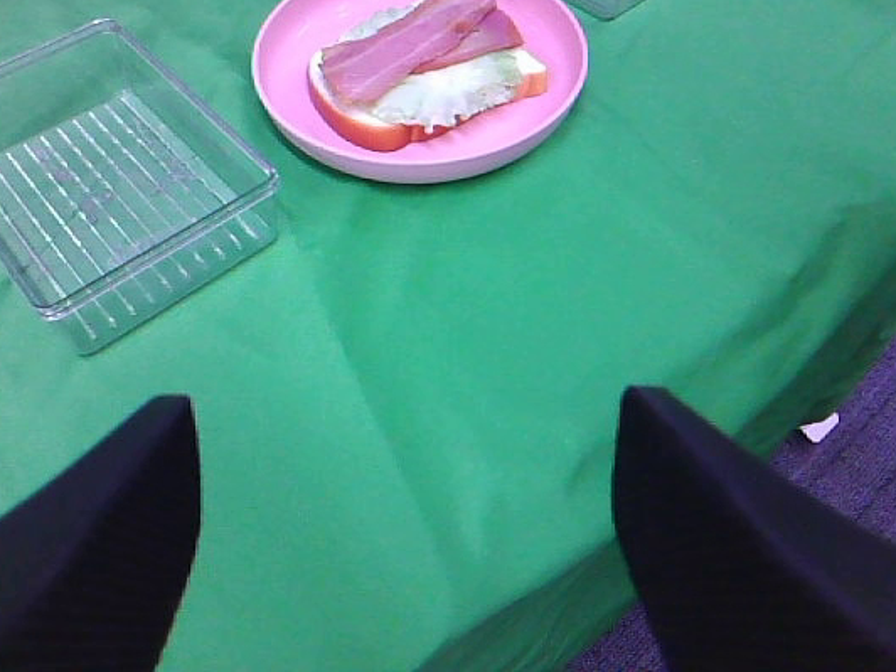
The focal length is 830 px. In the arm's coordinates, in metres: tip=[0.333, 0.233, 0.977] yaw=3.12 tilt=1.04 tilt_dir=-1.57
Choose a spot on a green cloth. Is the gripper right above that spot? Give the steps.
Green cloth: at (408, 376)
Going straight down, the gripper lands: below the image
Error right in the image ~ -0.001 m
Error up in the image ~ 0.148 m
Image right, in the arm's axes = (cos(yaw), sin(yaw)) = (cos(3.12), sin(3.12)) = (-1.000, 0.022)
Image up, in the arm's axes = (-sin(yaw), cos(yaw)) = (-0.022, -1.000)
Move = error right * image right + error up * image up = -0.001 * (-1.000, 0.022) + 0.148 * (-0.022, -1.000) = (-0.002, -0.148) m
Target = tip + move = (0.333, 0.233) + (-0.002, -0.148) = (0.331, 0.085) m
Distance to move = sqrt((-0.002)**2 + (-0.148)**2) = 0.148 m
Lined up (within 0.02 m)? 0.148 >= 0.02, so no
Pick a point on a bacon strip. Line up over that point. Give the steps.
Bacon strip: at (362, 69)
Going straight down, the gripper lands: below the image
Error right in the image ~ -0.027 m
Error up in the image ~ 0.346 m
Image right, in the arm's axes = (cos(yaw), sin(yaw)) = (cos(3.12), sin(3.12)) = (-1.000, 0.022)
Image up, in the arm's axes = (-sin(yaw), cos(yaw)) = (-0.022, -1.000)
Move = error right * image right + error up * image up = -0.027 * (-1.000, 0.022) + 0.346 * (-0.022, -1.000) = (0.019, -0.347) m
Target = tip + move = (0.333, 0.233) + (0.019, -0.347) = (0.352, -0.114) m
Distance to move = sqrt(0.019**2 + (-0.347)**2) = 0.348 m
Lined up before moving (within 0.02 m)? 0.348 >= 0.02, so no
